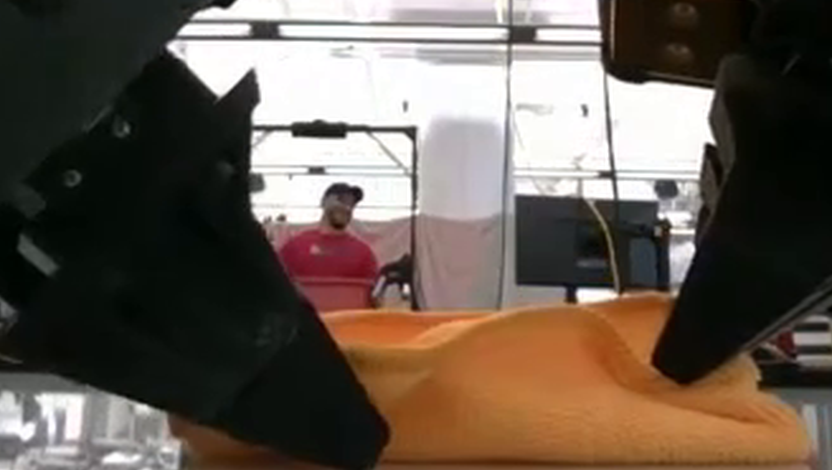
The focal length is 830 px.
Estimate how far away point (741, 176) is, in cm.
20.9
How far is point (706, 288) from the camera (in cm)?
20.8
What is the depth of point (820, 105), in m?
0.193
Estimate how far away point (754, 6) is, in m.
0.233
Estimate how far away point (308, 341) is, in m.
0.152
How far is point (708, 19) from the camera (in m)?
0.243
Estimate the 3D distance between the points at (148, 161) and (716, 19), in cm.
18.9
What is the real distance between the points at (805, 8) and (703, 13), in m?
0.032
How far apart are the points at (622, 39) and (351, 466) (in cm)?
17.3
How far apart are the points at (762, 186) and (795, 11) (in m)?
0.049
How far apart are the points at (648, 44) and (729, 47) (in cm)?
2.4
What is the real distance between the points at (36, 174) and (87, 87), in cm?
4.0
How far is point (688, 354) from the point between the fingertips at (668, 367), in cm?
0.7
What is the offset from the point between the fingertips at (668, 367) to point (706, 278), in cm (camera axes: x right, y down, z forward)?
0.8, -2.3, -0.3
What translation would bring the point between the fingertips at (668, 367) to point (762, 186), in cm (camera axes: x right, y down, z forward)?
2.4, -4.6, -0.1
